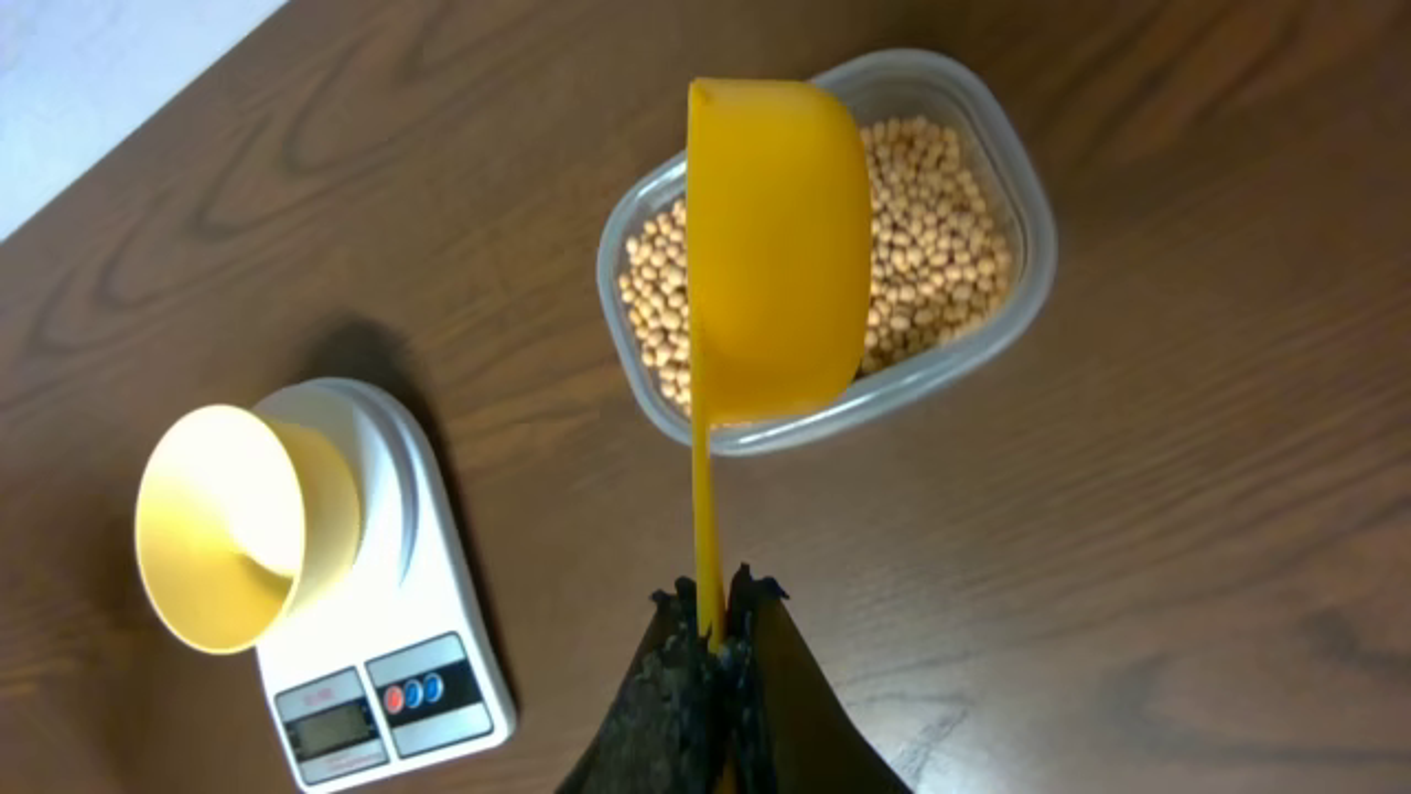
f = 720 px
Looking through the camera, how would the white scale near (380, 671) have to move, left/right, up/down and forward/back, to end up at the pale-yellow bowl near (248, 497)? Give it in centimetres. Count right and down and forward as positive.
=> -7, -9, 0
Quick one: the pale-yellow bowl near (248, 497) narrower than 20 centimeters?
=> yep
